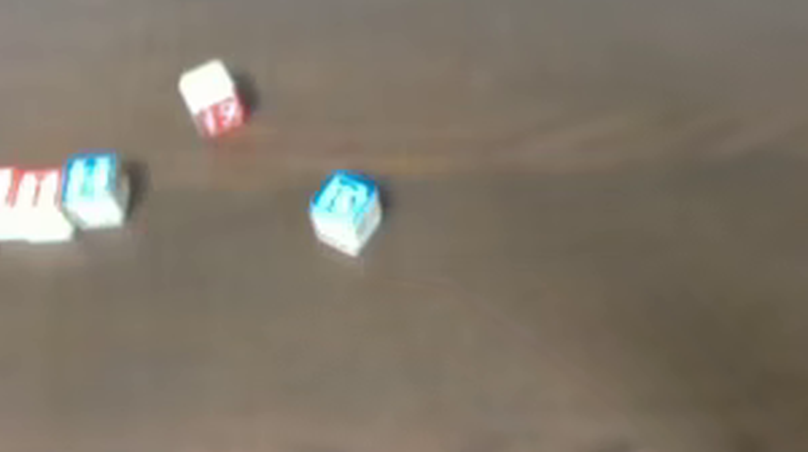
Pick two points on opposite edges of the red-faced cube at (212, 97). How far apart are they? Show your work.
True size ≈ 4.4 cm
Endpoints: (197, 67), (228, 127)
Apparent size = √((228 - 197)² + (127 - 67)²) = 68 px
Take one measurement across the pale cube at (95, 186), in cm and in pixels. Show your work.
True size ≈ 4.5 cm
Endpoints: (95, 154), (95, 227)
Apparent size = 227 - 154 = 73 px
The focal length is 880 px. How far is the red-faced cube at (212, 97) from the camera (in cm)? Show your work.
Depth = focal length × true size / apparent size = 880 × 4.4 / 68 = 56.9 cm
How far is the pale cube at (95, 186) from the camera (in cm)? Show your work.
Depth = focal length × true size / apparent size = 880 × 4.5 / 73 = 54.2 cm
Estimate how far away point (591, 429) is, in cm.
46.0
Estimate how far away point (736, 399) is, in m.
0.464
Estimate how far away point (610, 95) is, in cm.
58.0
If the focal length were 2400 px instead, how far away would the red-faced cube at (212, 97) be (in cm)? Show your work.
Depth = focal length × true size / apparent size = 2400 × 4.4 / 68 = 155.3 cm
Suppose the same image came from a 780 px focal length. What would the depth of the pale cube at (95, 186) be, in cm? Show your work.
Depth = focal length × true size / apparent size = 780 × 4.5 / 73 = 48.1 cm
